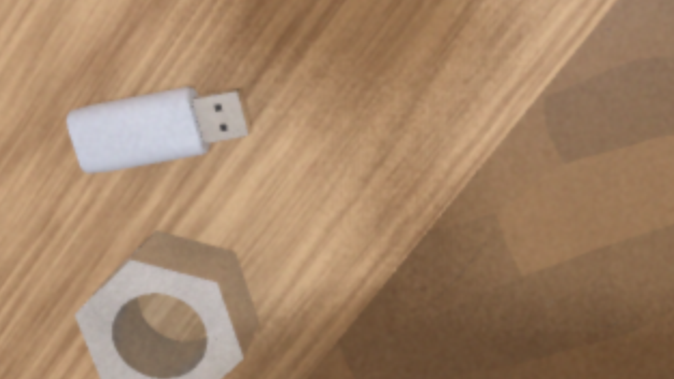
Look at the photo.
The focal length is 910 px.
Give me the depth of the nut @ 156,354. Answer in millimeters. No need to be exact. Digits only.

258

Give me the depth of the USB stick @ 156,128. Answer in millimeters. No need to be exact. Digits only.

236

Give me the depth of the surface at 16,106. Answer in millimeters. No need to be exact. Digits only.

249

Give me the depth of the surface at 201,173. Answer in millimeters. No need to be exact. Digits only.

249

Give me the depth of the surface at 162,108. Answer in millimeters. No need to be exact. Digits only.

234

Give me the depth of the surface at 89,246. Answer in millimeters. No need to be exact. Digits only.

260

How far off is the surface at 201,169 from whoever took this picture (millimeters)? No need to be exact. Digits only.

249

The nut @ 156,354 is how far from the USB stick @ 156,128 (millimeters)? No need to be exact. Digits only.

64

